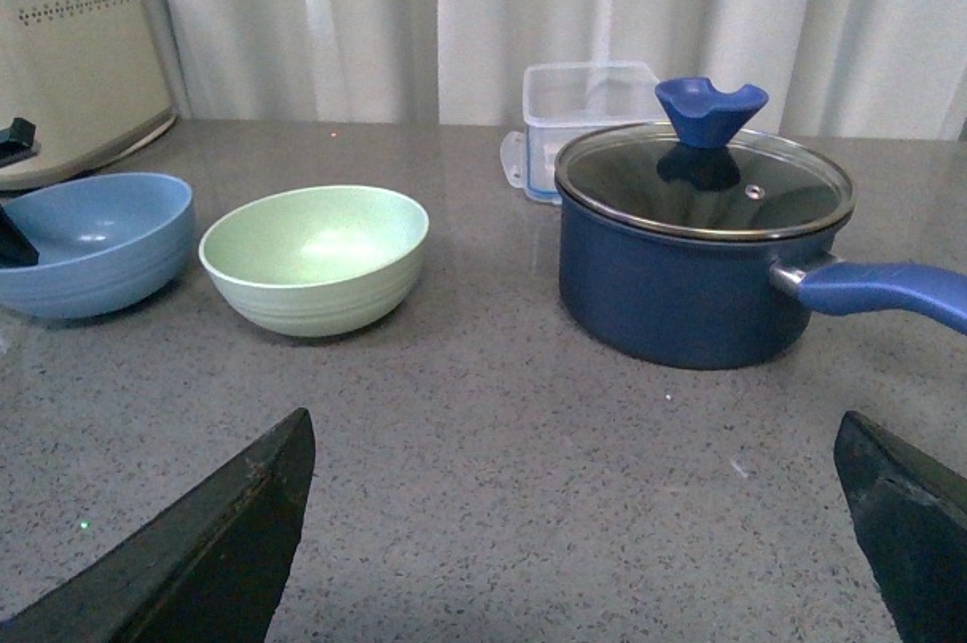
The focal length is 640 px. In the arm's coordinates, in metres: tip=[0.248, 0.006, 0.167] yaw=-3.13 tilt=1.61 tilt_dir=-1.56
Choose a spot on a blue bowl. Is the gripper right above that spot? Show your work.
Blue bowl: pixel (125, 252)
Where the gripper would land: below the image
Error right in the image ≈ -0.231 m
Error up in the image ≈ 0.249 m
Image right, in the arm's axes = (cos(yaw), sin(yaw)) = (cos(-3.13), sin(-3.13)) = (-1.000, -0.012)
Image up, in the arm's axes = (-sin(yaw), cos(yaw)) = (0.012, -1.000)
Move = error right · image right + error up · image up = -0.231 · (-1.000, -0.012) + 0.249 · (0.012, -1.000) = (0.234, -0.246) m
Goal = tip + move = (0.248, 0.006) + (0.234, -0.246) = (0.482, -0.240) m
Length of the move = √(0.234² + (-0.246)²) = 0.340 m
Lined up (within 0.02 m)? 0.340 ≥ 0.02, so no
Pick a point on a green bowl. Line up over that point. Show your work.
Green bowl: pixel (313, 261)
Where the gripper would land: below the image
Error right in the image ≈ -0.145 m
Error up in the image ≈ 0.307 m
Image right, in the arm's axes = (cos(yaw), sin(yaw)) = (cos(-3.13), sin(-3.13)) = (-1.000, -0.012)
Image up, in the arm's axes = (-sin(yaw), cos(yaw)) = (0.012, -1.000)
Move = error right · image right + error up · image up = -0.145 · (-1.000, -0.012) + 0.307 · (0.012, -1.000) = (0.149, -0.305) m
Goal = tip + move = (0.248, 0.006) + (0.149, -0.305) = (0.397, -0.299) m
Length of the move = √(0.149² + (-0.305)²) = 0.339 m
Lined up before moving (within 0.02 m)? 0.339 ≥ 0.02, so no
